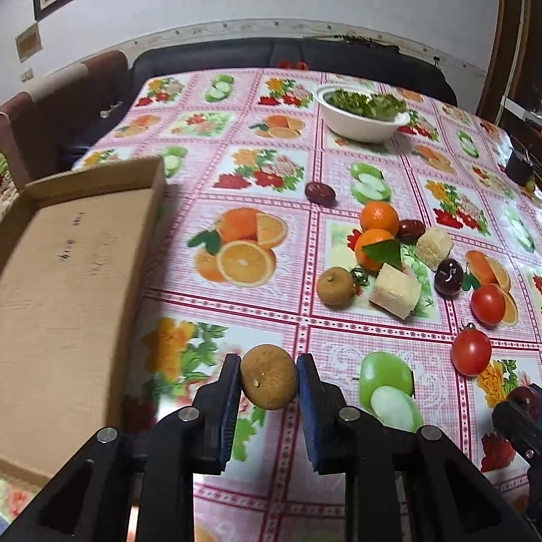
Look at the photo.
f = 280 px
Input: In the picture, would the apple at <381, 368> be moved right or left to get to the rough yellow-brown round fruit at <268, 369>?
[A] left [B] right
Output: A
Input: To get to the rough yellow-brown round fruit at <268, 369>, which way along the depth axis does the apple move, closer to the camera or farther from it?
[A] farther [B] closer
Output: B
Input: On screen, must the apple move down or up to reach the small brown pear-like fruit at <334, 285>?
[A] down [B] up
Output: B
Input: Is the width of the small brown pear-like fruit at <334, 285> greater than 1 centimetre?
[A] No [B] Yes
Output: B
